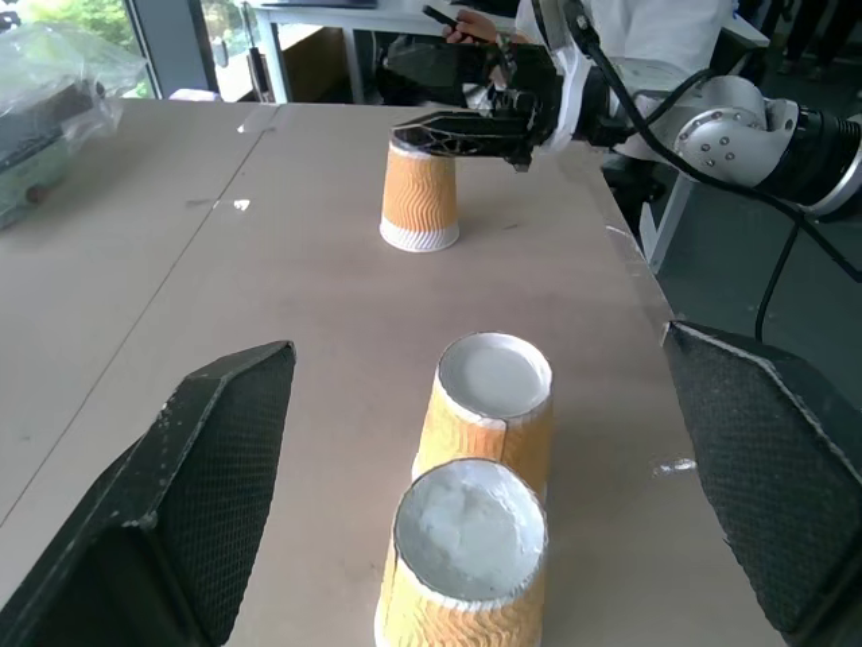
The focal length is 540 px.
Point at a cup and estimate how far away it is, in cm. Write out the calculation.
Location: (420, 209)
Edge pixels: (384, 193), (456, 200)
Span in the image = sqrt((456 - 384)^2 + (200 - 193)^2) = 72 px
Actual span ≈ 5.7 cm
Depth = focal length * actual span / span in the image = 540 * 5.7 / 72 = 42.8 cm
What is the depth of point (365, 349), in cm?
35.7
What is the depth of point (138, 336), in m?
0.362
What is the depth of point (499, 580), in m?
0.162
